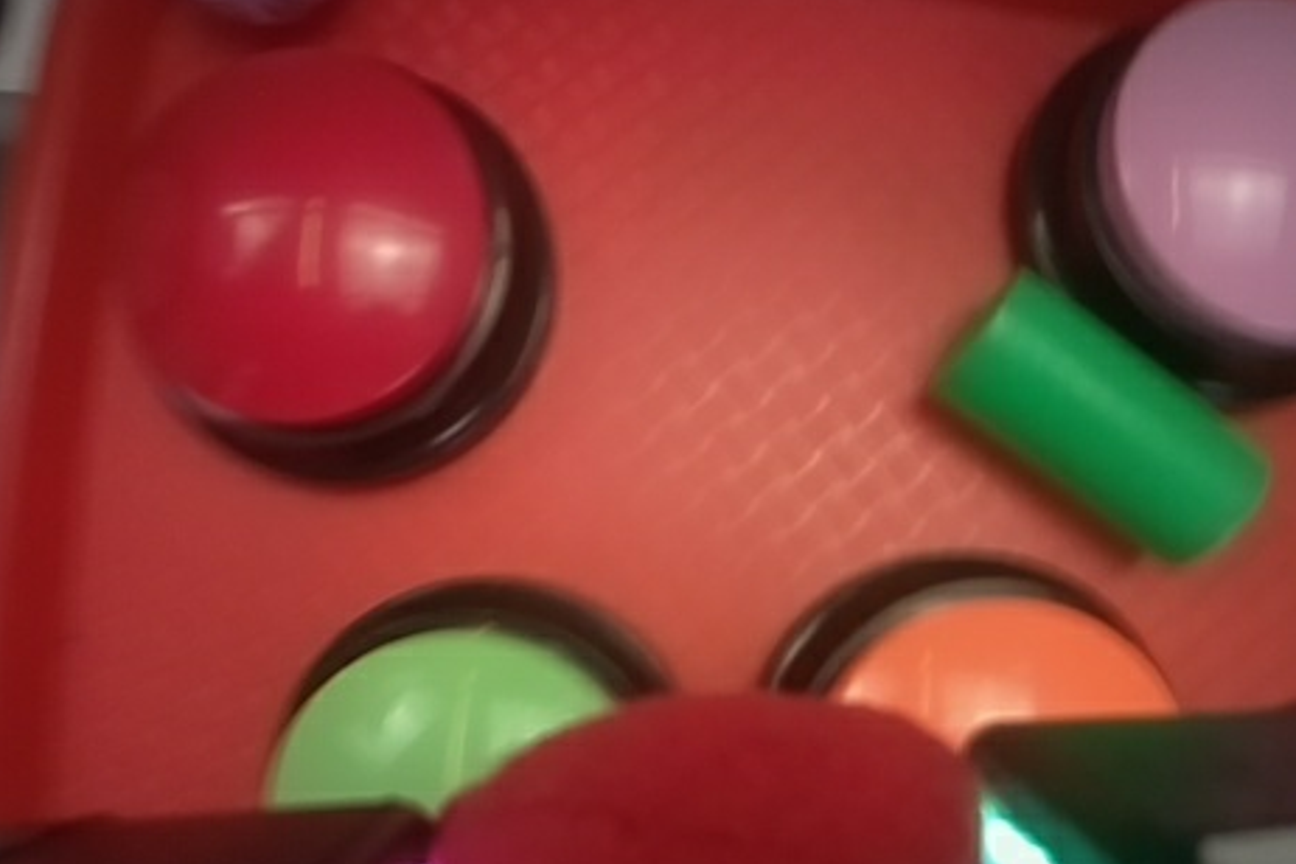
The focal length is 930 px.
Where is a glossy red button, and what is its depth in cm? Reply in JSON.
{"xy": [309, 214], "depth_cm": 15.3}
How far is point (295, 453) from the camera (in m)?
0.170
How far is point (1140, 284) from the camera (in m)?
0.170
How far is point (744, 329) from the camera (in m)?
0.192
